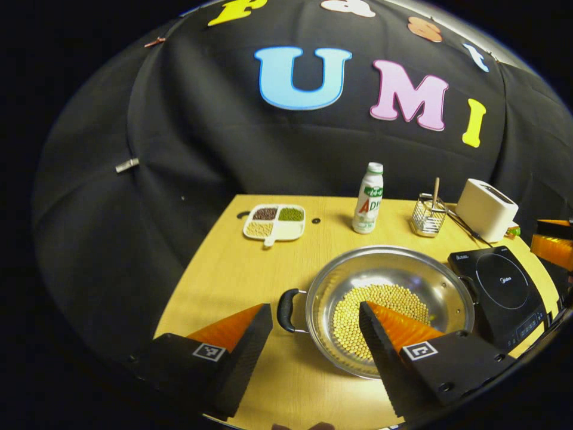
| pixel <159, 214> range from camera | 0.636 meters |
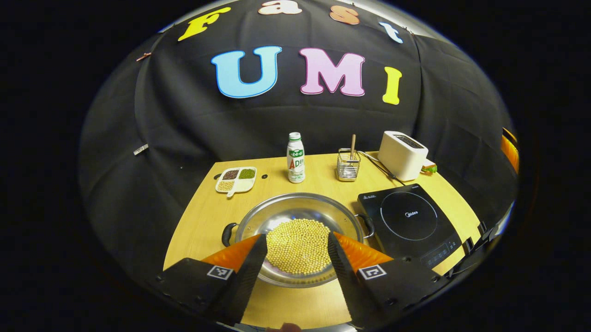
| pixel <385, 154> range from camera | 0.583 meters |
